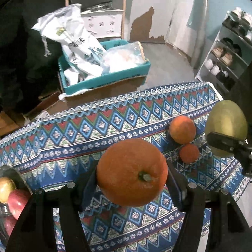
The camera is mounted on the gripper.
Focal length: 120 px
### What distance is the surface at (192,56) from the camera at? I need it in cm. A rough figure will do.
110 centimeters

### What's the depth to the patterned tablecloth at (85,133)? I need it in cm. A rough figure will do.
25 centimeters

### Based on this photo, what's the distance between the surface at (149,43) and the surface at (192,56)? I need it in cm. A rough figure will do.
64 centimeters

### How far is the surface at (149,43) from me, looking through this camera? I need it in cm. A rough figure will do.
137 centimeters

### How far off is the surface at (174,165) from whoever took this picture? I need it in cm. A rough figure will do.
24 centimeters

